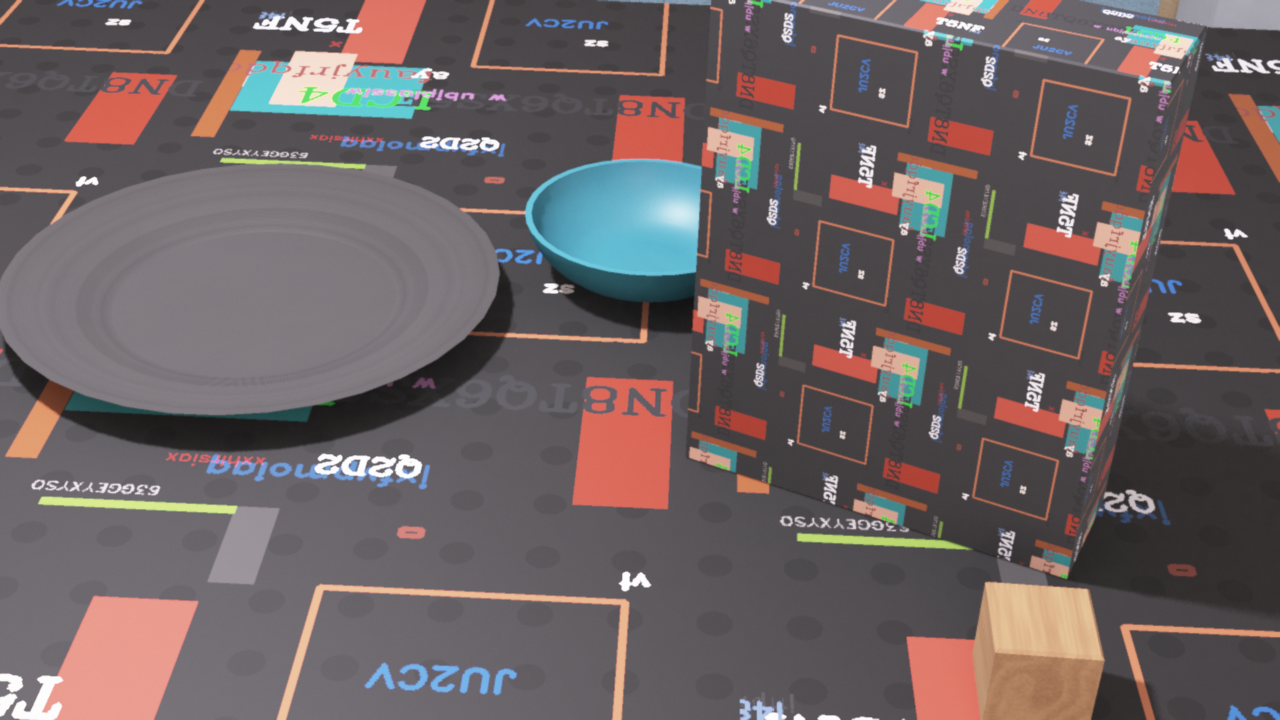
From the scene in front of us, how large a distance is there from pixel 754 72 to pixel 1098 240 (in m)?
0.134

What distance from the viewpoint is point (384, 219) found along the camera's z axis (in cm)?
86.9

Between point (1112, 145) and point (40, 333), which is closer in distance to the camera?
point (1112, 145)

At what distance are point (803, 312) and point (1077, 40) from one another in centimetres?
14.6

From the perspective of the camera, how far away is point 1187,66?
58.0 centimetres

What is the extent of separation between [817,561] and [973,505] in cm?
6.3

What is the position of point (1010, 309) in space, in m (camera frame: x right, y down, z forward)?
(0.132, -0.018, 0.624)

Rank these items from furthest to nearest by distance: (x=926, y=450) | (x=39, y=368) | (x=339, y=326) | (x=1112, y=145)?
1. (x=339, y=326)
2. (x=39, y=368)
3. (x=926, y=450)
4. (x=1112, y=145)

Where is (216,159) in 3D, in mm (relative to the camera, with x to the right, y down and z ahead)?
(-227, -108, 942)

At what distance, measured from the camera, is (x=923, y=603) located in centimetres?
65.6

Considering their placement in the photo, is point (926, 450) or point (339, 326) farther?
point (339, 326)

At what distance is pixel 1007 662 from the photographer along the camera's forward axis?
1.920 feet

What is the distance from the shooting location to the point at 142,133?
966mm

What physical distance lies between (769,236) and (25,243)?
40.5cm

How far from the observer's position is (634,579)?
66.3 cm

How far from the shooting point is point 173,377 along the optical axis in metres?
0.753

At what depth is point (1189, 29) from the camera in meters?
0.596
